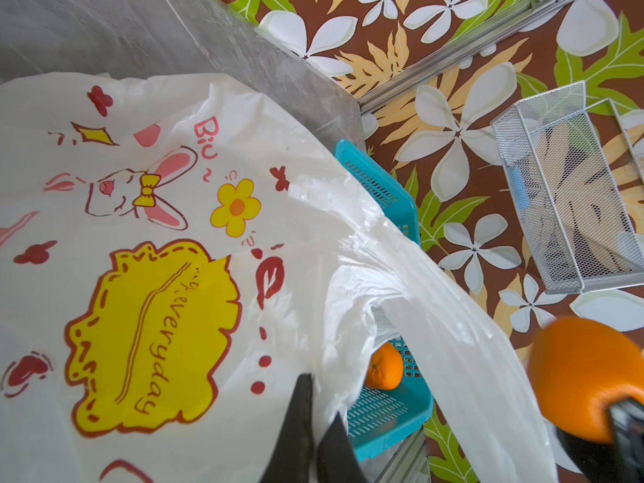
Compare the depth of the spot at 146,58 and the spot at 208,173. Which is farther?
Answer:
the spot at 146,58
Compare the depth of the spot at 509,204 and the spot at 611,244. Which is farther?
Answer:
the spot at 509,204
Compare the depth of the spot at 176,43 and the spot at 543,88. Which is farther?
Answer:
the spot at 543,88
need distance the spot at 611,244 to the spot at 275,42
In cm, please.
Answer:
63.1 centimeters
